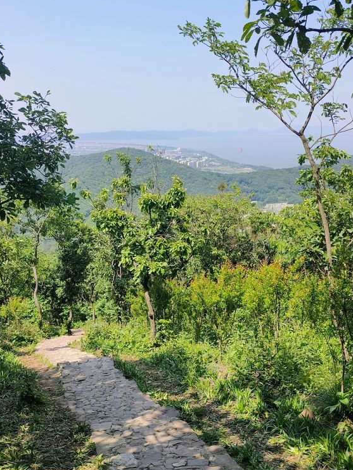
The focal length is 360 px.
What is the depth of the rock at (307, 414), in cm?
461.3
